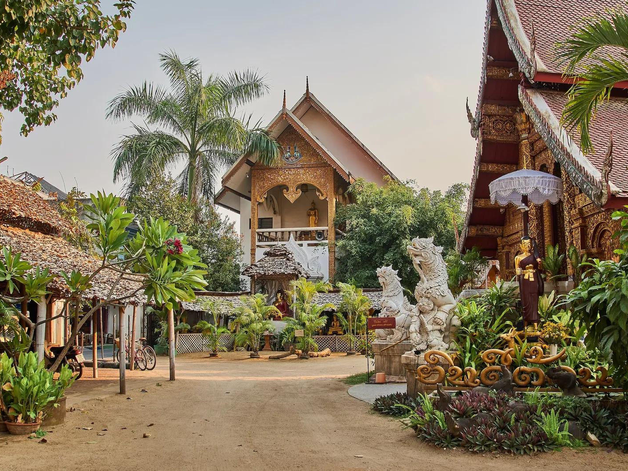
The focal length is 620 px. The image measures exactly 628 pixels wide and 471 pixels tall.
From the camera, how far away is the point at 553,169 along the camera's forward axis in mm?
12656

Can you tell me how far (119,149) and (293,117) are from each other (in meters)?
7.16

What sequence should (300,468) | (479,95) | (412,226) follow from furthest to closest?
1. (412,226)
2. (479,95)
3. (300,468)

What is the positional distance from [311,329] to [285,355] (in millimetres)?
1214

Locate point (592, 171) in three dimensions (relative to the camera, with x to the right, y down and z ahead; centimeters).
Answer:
(430, -99, 951)

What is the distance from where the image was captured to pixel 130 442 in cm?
751

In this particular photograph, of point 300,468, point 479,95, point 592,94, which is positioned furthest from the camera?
point 479,95

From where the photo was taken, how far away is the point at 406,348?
1169 centimetres

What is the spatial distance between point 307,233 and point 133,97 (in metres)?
9.28

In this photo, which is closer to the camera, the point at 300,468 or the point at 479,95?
the point at 300,468

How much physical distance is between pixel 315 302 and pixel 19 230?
11.4 metres

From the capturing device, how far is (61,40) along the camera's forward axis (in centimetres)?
707

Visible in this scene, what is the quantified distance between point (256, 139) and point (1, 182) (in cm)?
1285

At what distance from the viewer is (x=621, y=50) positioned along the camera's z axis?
11881 mm

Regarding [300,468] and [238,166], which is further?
[238,166]

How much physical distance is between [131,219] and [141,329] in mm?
17457

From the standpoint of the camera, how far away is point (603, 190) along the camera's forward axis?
9123mm

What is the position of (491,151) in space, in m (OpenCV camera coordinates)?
(4.09, -1.93, 14.17)

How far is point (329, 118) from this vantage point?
27.1m

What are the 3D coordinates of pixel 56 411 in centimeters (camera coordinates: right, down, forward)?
(-348, 238, 838)

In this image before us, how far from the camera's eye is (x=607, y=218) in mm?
10328

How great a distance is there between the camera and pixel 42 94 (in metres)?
9.86

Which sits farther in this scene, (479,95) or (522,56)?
(479,95)
